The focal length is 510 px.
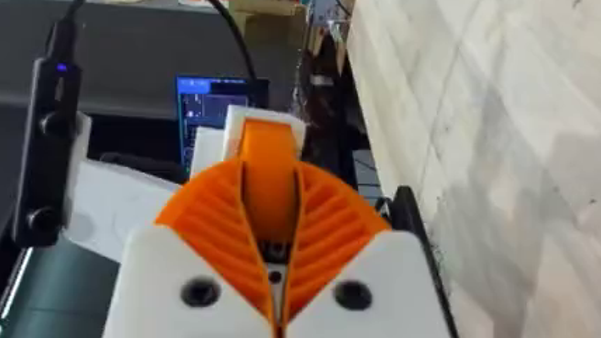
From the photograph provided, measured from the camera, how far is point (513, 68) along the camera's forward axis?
0.337 metres

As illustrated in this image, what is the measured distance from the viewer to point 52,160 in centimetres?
32.0

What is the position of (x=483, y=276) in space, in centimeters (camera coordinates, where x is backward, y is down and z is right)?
(-34.9, 7.1, 12.0)

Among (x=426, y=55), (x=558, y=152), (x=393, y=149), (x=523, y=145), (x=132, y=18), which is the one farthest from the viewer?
(x=132, y=18)

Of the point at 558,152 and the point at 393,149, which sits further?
the point at 393,149

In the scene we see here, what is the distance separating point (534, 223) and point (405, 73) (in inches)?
11.61

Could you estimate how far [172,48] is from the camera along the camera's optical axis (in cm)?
324.1

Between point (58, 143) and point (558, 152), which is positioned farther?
point (58, 143)

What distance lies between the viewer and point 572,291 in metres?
0.261

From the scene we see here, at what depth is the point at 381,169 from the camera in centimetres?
61.7

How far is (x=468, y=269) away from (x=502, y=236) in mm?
50

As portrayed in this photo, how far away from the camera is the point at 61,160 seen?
322 mm

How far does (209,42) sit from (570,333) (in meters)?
3.238

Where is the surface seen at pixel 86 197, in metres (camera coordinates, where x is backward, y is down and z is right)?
(-0.326, 0.018, -0.140)

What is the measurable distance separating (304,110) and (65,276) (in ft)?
7.973

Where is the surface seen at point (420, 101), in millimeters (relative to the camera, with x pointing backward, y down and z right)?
(-505, -65, 115)

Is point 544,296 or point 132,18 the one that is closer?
point 544,296

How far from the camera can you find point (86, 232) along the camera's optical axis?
0.329 metres

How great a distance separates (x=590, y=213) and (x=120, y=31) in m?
3.393

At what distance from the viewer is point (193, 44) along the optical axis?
3269 mm

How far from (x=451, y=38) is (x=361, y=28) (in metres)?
0.380

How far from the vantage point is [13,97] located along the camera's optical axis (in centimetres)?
306.6

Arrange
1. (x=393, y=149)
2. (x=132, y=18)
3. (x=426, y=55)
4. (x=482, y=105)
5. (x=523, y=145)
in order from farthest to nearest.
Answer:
(x=132, y=18), (x=393, y=149), (x=426, y=55), (x=482, y=105), (x=523, y=145)
